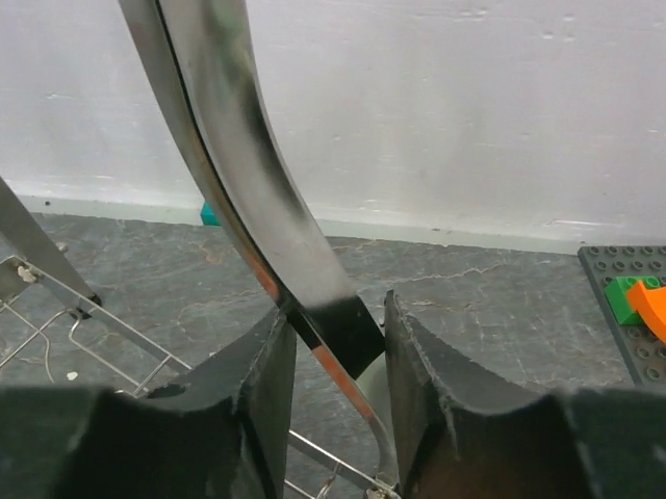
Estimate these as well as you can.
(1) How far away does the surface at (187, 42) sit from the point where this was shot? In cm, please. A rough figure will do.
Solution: Estimated at 8 centimetres.
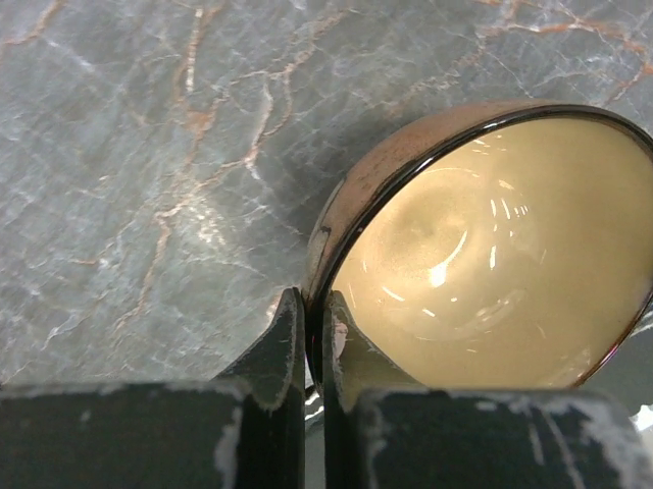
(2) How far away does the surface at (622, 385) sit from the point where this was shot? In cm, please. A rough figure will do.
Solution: Estimated at 24 centimetres.
